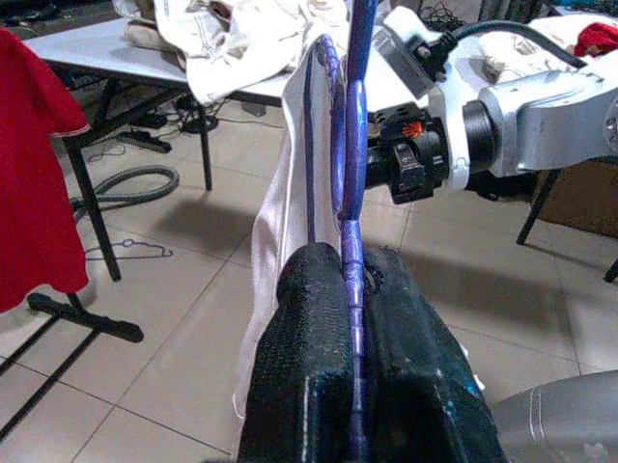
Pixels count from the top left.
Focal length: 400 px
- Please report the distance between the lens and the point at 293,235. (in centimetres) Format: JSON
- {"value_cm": 15.0}
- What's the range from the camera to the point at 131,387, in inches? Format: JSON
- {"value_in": 37.8}
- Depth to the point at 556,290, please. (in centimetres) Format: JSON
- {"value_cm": 123.1}
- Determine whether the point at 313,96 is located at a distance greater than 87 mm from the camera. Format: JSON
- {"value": true}
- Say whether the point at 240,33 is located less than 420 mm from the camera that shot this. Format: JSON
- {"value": false}
